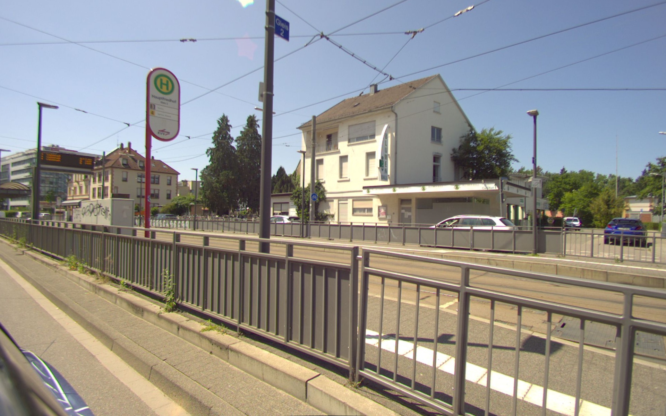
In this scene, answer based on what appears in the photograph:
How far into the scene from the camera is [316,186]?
3319 cm

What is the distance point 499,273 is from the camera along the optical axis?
9215mm

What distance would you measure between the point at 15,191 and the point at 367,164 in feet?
79.6

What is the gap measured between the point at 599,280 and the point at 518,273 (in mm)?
1679

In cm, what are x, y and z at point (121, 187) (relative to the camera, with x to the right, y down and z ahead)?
(-4528, -417, 7589)

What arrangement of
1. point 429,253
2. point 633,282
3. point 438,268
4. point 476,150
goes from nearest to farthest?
point 633,282, point 438,268, point 429,253, point 476,150

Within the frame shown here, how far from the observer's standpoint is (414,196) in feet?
87.2

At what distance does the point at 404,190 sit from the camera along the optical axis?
24627 mm

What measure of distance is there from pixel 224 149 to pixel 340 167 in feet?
83.3

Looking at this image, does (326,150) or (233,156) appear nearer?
(326,150)

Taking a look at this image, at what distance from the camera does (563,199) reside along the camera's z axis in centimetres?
7307

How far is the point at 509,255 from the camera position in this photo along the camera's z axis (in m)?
11.1

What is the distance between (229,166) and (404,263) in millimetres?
44133

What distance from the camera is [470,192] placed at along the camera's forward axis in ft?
78.0

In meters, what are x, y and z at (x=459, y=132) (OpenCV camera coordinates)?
(12.61, -6.90, 33.19)

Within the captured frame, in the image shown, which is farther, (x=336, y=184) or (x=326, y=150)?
(x=326, y=150)

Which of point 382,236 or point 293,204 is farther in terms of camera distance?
point 293,204

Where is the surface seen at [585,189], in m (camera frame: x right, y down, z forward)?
(46.00, -3.11, 61.92)

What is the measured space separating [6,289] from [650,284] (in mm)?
13243

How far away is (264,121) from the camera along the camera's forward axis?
11.2 ft

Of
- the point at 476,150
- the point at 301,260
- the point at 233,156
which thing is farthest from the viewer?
the point at 233,156

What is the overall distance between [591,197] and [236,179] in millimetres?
61045

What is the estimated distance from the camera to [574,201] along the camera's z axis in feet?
205
